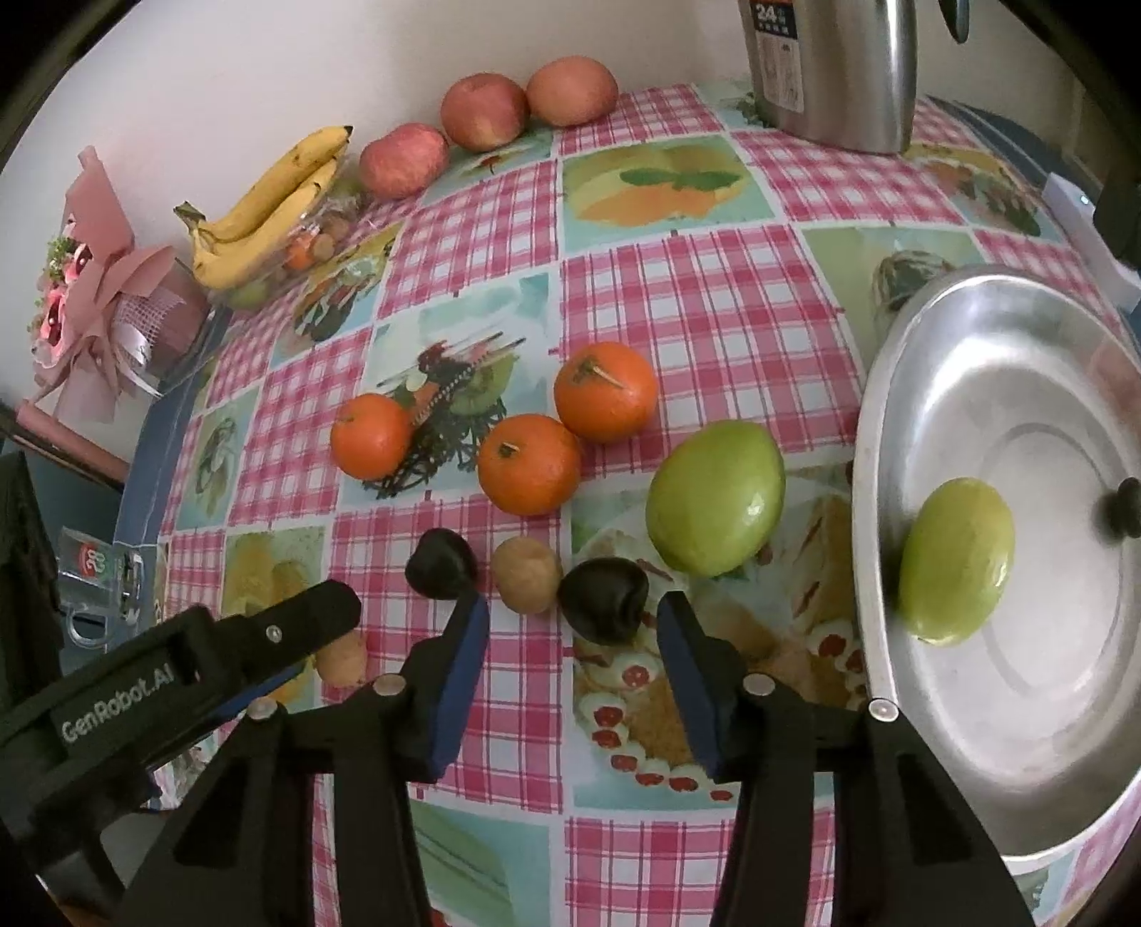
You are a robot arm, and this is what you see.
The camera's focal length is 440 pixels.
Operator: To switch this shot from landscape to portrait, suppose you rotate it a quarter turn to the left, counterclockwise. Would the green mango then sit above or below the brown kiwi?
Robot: Above
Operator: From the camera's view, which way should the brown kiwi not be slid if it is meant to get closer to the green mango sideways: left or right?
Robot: Left
